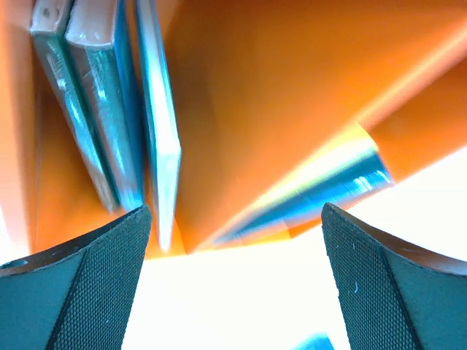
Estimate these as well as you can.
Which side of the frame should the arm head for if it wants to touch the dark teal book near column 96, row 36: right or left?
left
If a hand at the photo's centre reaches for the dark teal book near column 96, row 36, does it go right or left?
left
